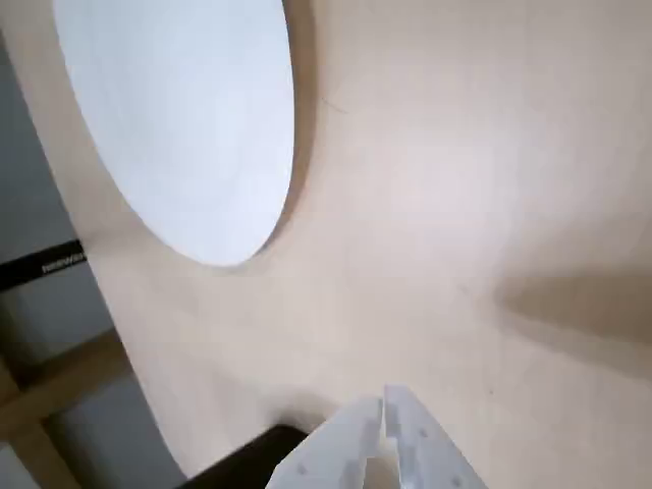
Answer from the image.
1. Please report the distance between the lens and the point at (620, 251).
9.5 centimeters
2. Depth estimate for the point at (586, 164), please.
9.2 centimeters
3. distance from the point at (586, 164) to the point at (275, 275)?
12.8 centimeters
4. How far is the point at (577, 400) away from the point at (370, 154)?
10.9 centimeters
